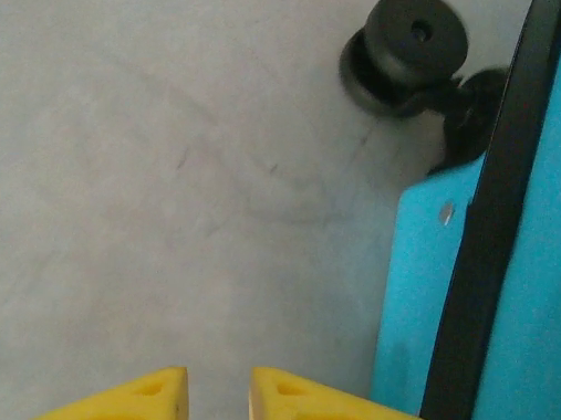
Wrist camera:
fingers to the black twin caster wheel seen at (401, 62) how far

Estimated at 20.4 cm.

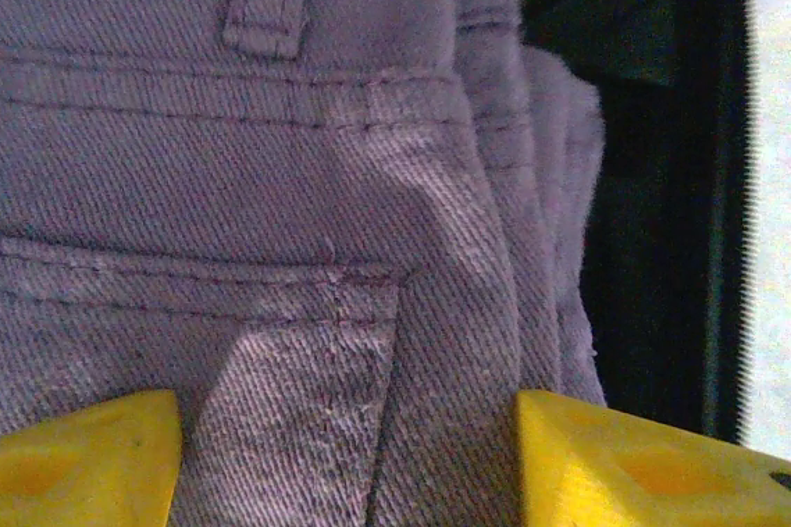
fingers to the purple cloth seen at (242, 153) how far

Estimated at 4.9 cm.

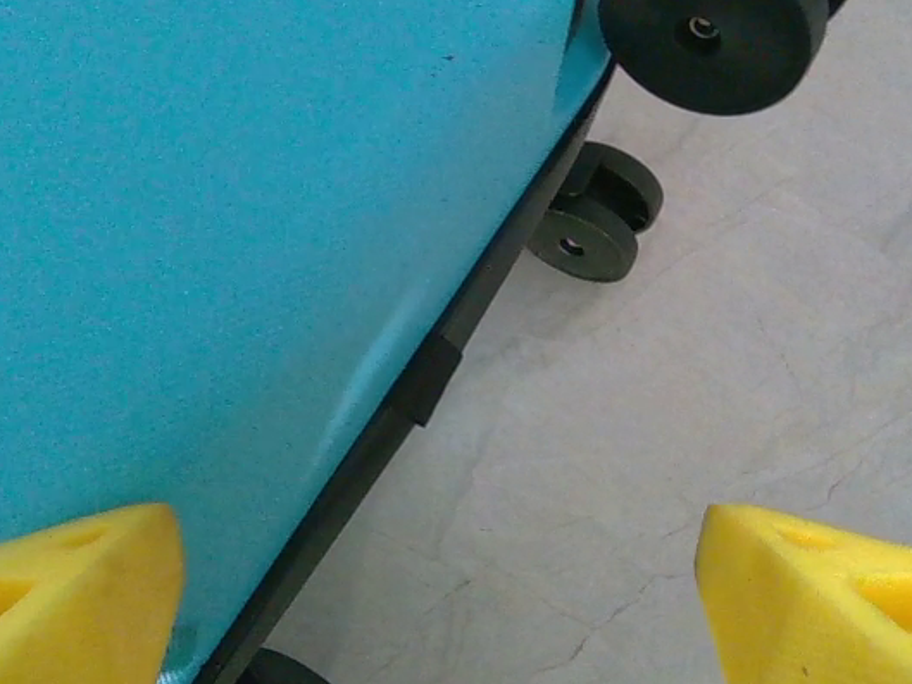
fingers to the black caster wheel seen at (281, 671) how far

Estimated at 21.8 cm.

